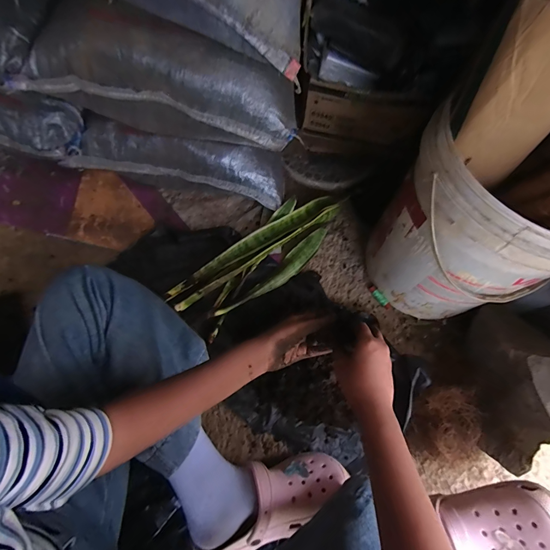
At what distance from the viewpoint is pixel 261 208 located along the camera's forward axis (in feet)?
2.446

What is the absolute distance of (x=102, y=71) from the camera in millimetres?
518

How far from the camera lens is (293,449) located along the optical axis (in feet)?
1.890

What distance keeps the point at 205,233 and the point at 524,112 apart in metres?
0.548

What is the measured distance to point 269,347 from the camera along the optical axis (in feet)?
1.428

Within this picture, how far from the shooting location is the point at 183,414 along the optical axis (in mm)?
410

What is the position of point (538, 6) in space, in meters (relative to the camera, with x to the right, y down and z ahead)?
(0.222, -0.227, 0.269)

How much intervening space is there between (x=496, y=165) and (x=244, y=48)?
0.377m

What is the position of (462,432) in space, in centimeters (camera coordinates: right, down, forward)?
(32.4, 27.1, 54.8)

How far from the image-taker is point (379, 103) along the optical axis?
25.66 inches

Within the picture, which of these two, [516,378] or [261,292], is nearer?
[516,378]

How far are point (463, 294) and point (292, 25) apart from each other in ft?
1.590

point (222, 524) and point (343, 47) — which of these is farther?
point (343, 47)

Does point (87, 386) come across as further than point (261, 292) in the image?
No

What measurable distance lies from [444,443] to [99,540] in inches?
21.54

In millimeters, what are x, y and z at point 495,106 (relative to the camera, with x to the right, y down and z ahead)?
(240, -183, 346)

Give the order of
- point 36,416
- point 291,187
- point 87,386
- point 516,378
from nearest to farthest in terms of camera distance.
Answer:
point 36,416 → point 87,386 → point 516,378 → point 291,187

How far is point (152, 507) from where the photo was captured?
52.8 cm

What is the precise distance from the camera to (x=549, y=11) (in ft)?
0.876

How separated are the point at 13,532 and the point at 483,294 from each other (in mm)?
622

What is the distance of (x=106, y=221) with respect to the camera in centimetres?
69.8

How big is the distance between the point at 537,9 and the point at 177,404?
54.2 cm

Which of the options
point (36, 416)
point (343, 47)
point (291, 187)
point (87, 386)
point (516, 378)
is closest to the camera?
point (36, 416)
